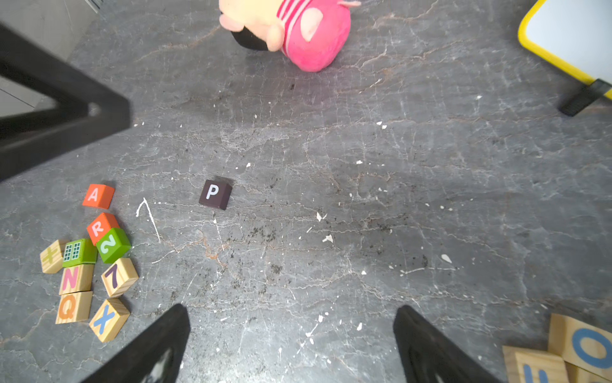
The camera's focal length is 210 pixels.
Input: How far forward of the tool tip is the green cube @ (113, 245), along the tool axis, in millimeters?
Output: Along the gripper's pointing direction, the green cube @ (113, 245) lies ahead of the fingertips by 145 mm.
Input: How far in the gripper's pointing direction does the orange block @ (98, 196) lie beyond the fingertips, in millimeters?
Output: The axial distance from the jaws to the orange block @ (98, 196) is 196 mm.
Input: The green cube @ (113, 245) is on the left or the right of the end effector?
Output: Compared with the jaws, the green cube @ (113, 245) is off to the left.
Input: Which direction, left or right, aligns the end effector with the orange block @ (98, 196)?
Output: To grasp the orange block @ (98, 196), the jaws have to slide left.
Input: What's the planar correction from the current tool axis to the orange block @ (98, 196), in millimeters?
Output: The in-plane displacement from the gripper axis to the orange block @ (98, 196) amounts to 271 mm to the left and 49 mm down.
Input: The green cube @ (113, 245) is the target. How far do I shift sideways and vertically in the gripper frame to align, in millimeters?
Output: In the gripper's frame, pointing the fingers straight at the green cube @ (113, 245) calls for a shift of 225 mm to the left and 86 mm down.
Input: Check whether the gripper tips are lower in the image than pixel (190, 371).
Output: No.
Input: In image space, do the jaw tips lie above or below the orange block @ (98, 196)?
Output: In the picture, the jaw tips are below the orange block @ (98, 196).
